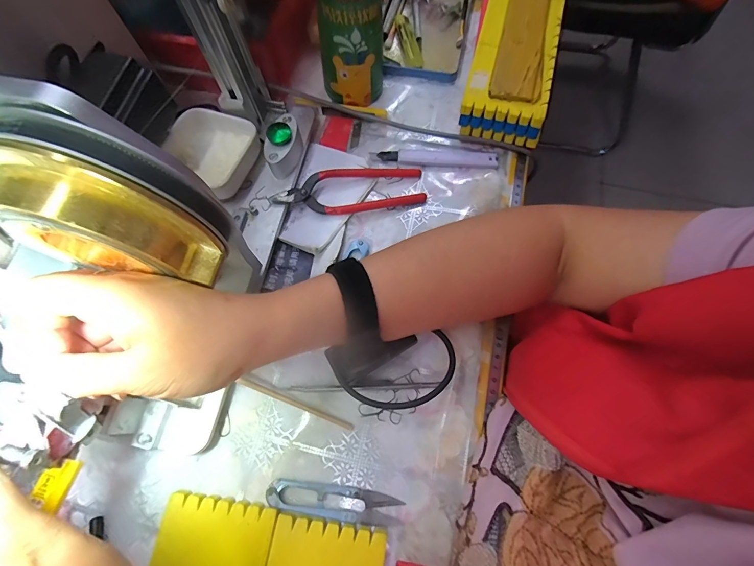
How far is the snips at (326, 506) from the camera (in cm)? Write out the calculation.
Edge pixels: (265, 493), (399, 520)
True size parallel to the image plane ≈ 10.2 cm
Size in the image = √((399 - 265)² + (520 - 493)²) = 137 px
Focal length ≈ 360 px
Depth = focal length · true size / size in the image = 360 · 10.2 / 137 = 26.8 cm
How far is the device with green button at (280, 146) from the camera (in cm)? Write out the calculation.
Edge pixels: (273, 120), (291, 174)
True size parallel to the image plane ≈ 5.4 cm
Size in the image = √((291 - 273)² + (174 - 120)²) = 57 px
Depth = focal length · true size / size in the image = 360 · 5.4 / 57 = 34.1 cm
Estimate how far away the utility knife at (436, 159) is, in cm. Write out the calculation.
Edge pixels: (376, 156), (498, 159)
True size parallel to the image plane ≈ 12.8 cm
Size in the image = √((498 - 376)² + (159 - 156)²) = 122 px
Depth = focal length · true size / size in the image = 360 · 12.8 / 122 = 37.8 cm
